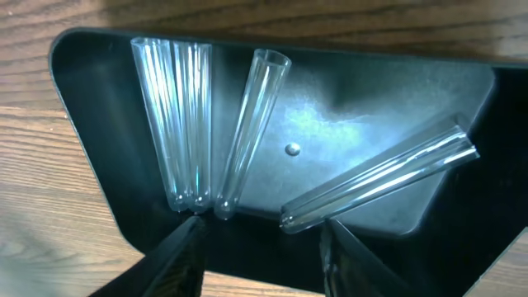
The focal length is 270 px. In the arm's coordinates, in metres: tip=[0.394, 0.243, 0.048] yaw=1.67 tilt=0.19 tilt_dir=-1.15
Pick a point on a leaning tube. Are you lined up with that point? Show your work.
Leaning tube: pixel (251, 124)
Spot straight below the gripper: (285, 148)
Offset right in the image ≈ -0.020 m
Offset up in the image ≈ 0.013 m
Image right, in the arm's axes = (cos(yaw), sin(yaw)) = (cos(1.67), sin(1.67)) = (-0.099, 0.995)
Image up, in the arm's axes = (-sin(yaw), cos(yaw)) = (-0.995, -0.099)
Move = offset right × image right + offset up × image up = -0.020 × (-0.099, 0.995) + 0.013 × (-0.995, -0.099) = (-0.011, -0.021) m
New position = tip + move = (0.394, 0.243) + (-0.011, -0.021) = (0.383, 0.222) m
Length of the move = √((-0.011)² + (-0.021)²) = 0.024 m
Lined up (within 0.02 m)? 0.024 ≥ 0.02, so no
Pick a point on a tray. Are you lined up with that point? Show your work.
Tray: pixel (98, 124)
Spot straight below the gripper: (285, 148)
Offset right in the image ≈ -0.084 m
Offset up in the image ≈ 0.022 m
Image right, in the arm's axes = (cos(yaw), sin(yaw)) = (cos(1.67), sin(1.67)) = (-0.099, 0.995)
Image up, in the arm's axes = (-sin(yaw), cos(yaw)) = (-0.995, -0.099)
Move = offset right × image right + offset up × image up = -0.084 × (-0.099, 0.995) + 0.022 × (-0.995, -0.099) = (-0.014, -0.086) m
New position = tip + move = (0.394, 0.243) + (-0.014, -0.086) = (0.380, 0.157) m
Length of the move = √((-0.014)² + (-0.086)²) = 0.087 m
Lined up (within 0.02 m)? 0.087 ≥ 0.02, so no
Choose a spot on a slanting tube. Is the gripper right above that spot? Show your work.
Slanting tube: pixel (379, 178)
Spot straight below the gripper: (285, 148)
Offset right in the image ≈ 0.053 m
Offset up in the image ≈ -0.012 m
Image right, in the arm's axes = (cos(yaw), sin(yaw)) = (cos(1.67), sin(1.67)) = (-0.099, 0.995)
Image up, in the arm's axes = (-sin(yaw), cos(yaw)) = (-0.995, -0.099)
Move = offset right × image right + offset up × image up = 0.053 × (-0.099, 0.995) + (-0.012) × (-0.995, -0.099) = (0.007, 0.054) m
New position = tip + move = (0.394, 0.243) + (0.007, 0.054) = (0.401, 0.297) m
Length of the move = √(0.007² + 0.054²) = 0.054 m
Lined up (within 0.02 m)? 0.054 ≥ 0.02, so no
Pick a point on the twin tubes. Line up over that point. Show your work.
Twin tubes: pixel (183, 124)
Spot straight below the gripper: (285, 148)
Offset right in the image ≈ -0.059 m
Offset up in the image ≈ 0.010 m
Image right, in the arm's axes = (cos(yaw), sin(yaw)) = (cos(1.67), sin(1.67)) = (-0.099, 0.995)
Image up, in the arm's axes = (-sin(yaw), cos(yaw)) = (-0.995, -0.099)
Move = offset right × image right + offset up × image up = -0.059 × (-0.099, 0.995) + 0.010 × (-0.995, -0.099) = (-0.004, -0.060) m
New position = tip + move = (0.394, 0.243) + (-0.004, -0.060) = (0.390, 0.183) m
Length of the move = √((-0.004)² + (-0.060)²) = 0.060 m
Lined up before the move (within 0.02 m)? 0.060 ≥ 0.02, so no
